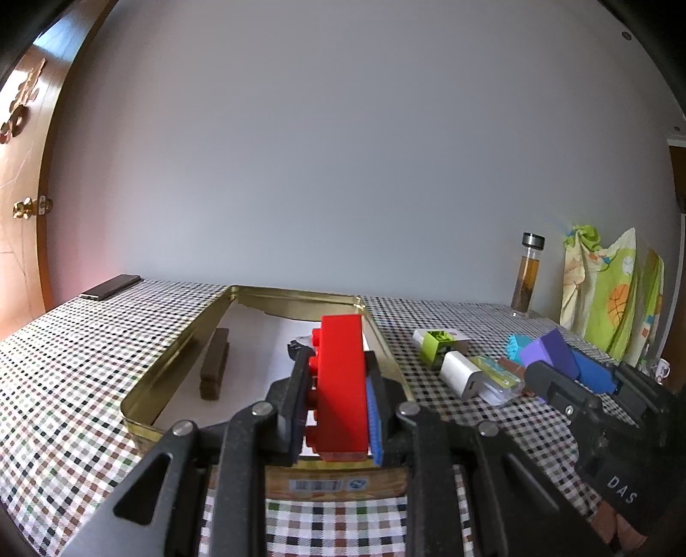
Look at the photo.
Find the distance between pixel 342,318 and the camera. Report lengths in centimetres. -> 12.1 centimetres.
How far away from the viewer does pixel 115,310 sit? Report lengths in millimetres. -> 323 millimetres.
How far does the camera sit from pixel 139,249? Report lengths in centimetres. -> 50.7 centimetres.
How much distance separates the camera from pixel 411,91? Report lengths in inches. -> 18.2 inches.
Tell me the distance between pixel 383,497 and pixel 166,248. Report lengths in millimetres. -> 622 millimetres.
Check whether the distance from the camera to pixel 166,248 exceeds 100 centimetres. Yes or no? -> No.
